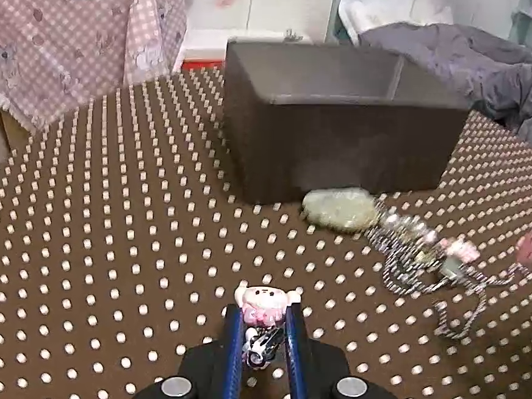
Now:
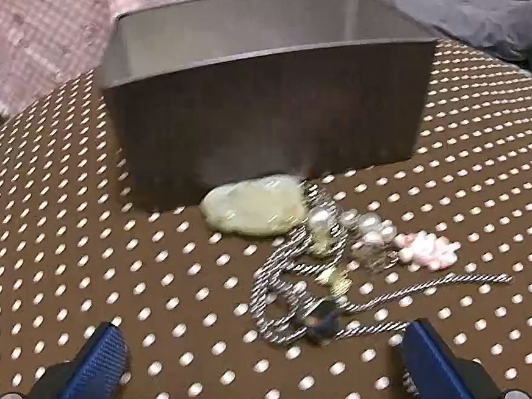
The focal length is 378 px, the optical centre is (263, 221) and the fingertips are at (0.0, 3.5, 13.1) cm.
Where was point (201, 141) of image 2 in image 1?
[301, 156]
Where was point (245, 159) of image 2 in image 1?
[326, 174]
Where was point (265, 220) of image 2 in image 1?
[349, 219]
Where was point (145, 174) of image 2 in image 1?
[255, 175]
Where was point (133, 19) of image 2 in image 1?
[238, 51]
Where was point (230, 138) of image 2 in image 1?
[320, 157]
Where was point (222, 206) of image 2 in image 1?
[321, 206]
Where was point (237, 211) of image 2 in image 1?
[331, 211]
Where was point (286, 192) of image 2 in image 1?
[364, 201]
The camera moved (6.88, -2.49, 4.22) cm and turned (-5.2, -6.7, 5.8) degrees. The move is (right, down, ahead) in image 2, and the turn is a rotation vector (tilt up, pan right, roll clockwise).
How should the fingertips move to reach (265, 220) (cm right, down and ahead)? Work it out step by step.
Match in image 1: (349, 219)
Lens distortion: small
Corrected for the turn = (349, 219) rotated by (5.2, 6.7, -5.8) degrees = (395, 173)
Disparity in x = 395 − 265 = 130 px
Pixels from centre = 395 − 263 = 132 px
Depth = (focal length × move right − pixels from centre × move ahead) ÷ disparity = (378 × 6.88 − 132 × 4.22) ÷ 130 = (2600.64 − 557.04) ÷ 130 = 2043.6 ÷ 130 = 15.7 cm
Right of the camera = (x − centre x) × depth ÷ focal length = (265 − 263) × 15.7 ÷ 378 = 0.1 cm
Down from the camera = (y − centre y) × depth ÷ focal length = (220 − 221) × 15.7 ÷ 378 = 0.0 cm
Offset = (right, down, depth) − fingertips = (0.1, 0.0, 15.7) − (0.0, 3.5, 13.1) = (0.1, -3.5, 2.6) cm
Would the fingertips close on that exact spot? no
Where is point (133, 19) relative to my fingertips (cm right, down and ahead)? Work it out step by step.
Match in image 1: (238, 51)
Lens distortion: too large to triangulate
Estimated depth ≈ 17.4 cm
Right of the camera ≈ -7.1 cm
Down from the camera ≈ -10.9 cm
Offset = (right, down, depth) − fingertips = (-7.1, -10.9, 17.4) − (0.0, 3.5, 13.1) = (-7.1, -14.4, 4.3) cm
Would the fingertips close on that exact spot? no
